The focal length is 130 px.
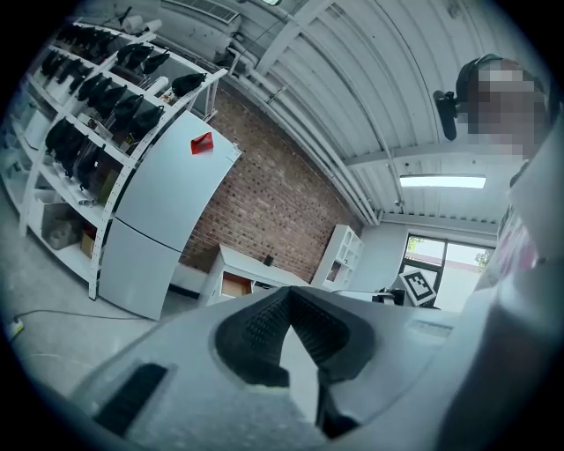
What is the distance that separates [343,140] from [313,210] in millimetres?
1342

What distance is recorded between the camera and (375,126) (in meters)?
1.29

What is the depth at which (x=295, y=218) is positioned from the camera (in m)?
2.12

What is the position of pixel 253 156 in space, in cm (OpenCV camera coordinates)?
(-45.8, -88.9, 163.1)

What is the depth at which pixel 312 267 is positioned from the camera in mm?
2478

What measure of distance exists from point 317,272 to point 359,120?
2.63 metres

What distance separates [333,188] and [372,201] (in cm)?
127.7

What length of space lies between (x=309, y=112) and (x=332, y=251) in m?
2.44

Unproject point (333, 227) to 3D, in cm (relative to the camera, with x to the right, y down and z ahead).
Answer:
(96.7, 9.8, 272.9)

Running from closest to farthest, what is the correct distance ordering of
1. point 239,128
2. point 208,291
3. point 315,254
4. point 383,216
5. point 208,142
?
point 208,142 < point 208,291 < point 239,128 < point 315,254 < point 383,216

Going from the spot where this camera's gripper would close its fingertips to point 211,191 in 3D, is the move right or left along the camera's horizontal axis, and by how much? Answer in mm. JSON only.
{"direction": "left", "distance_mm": 548}

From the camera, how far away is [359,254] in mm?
2942

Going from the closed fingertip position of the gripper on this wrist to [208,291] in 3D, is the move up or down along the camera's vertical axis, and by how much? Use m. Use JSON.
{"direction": "down", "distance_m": 0.599}

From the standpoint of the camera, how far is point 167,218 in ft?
2.31

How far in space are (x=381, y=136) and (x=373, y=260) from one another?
2753 mm

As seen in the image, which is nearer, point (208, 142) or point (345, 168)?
point (208, 142)

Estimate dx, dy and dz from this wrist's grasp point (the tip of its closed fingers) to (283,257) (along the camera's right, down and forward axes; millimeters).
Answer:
(-79, 495, 1953)

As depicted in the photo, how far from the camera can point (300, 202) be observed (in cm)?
215.9

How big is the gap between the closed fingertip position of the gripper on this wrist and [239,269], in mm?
1090

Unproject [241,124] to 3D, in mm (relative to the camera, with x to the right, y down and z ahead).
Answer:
(-619, -1306, 1473)

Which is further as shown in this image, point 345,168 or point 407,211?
point 407,211

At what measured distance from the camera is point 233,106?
1371mm

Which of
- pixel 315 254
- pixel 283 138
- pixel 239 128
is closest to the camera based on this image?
pixel 239 128

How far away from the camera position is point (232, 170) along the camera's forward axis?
4.932 feet

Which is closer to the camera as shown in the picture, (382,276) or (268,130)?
(268,130)

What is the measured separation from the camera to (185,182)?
744 mm

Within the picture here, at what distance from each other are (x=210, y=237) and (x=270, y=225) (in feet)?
2.71
